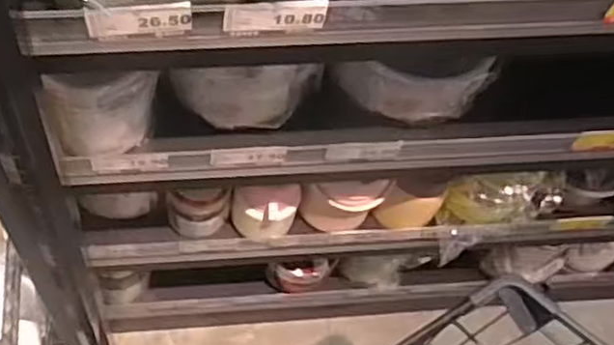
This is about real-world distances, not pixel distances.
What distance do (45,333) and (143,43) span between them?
0.52m

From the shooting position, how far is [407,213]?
1074 mm

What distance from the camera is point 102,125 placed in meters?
0.74

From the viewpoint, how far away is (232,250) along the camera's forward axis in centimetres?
104.2

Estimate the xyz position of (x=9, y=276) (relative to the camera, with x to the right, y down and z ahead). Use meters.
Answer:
(-0.328, 0.114, 0.711)

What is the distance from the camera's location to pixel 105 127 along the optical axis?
0.75 m

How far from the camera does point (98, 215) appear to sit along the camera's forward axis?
0.99 m

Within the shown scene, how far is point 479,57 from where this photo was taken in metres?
0.82

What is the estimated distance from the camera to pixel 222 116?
0.81 meters

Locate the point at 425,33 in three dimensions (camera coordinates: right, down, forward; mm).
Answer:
(109, -133, 690)

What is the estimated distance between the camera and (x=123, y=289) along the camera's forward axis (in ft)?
3.98

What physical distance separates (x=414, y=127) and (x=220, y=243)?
345 millimetres

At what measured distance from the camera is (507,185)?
1029mm

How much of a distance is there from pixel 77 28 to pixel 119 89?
116 mm

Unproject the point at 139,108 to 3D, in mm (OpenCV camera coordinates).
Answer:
(-192, -72, 761)
